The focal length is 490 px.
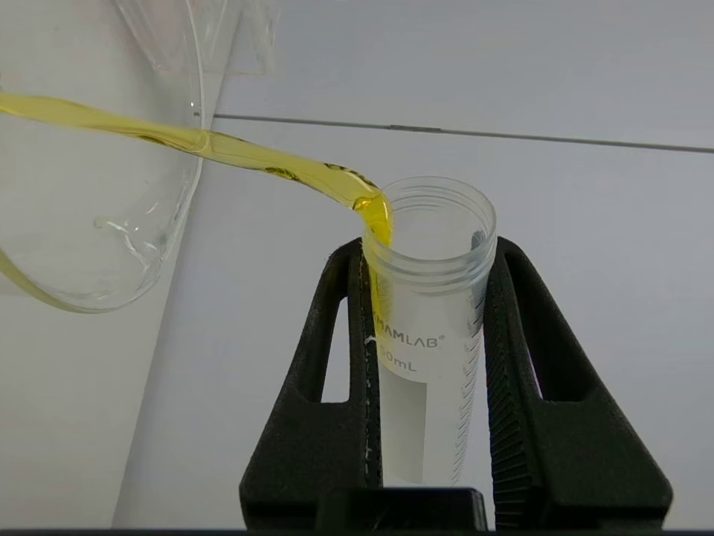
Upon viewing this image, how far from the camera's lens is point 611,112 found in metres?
0.403

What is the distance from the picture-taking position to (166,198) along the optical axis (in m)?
0.348

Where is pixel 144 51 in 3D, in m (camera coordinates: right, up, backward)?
(-0.128, 0.131, -0.301)

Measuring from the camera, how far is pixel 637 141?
0.392m

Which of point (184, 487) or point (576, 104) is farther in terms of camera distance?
point (576, 104)

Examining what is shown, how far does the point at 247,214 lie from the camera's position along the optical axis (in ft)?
1.285

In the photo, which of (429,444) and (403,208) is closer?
(403,208)

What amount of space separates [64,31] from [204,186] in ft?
0.582

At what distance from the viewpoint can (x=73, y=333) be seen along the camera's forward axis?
0.833ft

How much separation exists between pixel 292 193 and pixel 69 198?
0.180 meters

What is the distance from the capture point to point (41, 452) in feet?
0.773

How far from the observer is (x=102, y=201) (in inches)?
10.69

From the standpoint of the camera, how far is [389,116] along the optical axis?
419 mm

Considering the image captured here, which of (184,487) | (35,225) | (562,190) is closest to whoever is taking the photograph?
(35,225)

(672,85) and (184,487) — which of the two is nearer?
(184,487)

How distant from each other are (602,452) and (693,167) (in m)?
0.385

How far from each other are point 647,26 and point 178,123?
421 mm

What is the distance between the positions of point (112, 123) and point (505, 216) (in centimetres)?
27.6

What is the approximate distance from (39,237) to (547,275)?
0.319m

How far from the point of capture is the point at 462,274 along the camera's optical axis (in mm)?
142

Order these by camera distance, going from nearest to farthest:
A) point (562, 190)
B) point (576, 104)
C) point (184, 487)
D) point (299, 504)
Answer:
point (299, 504) → point (184, 487) → point (562, 190) → point (576, 104)

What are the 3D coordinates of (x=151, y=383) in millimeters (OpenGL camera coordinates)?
(-143, -80, -346)

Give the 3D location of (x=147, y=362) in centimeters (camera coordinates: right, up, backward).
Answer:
(-14.2, -6.5, -33.6)
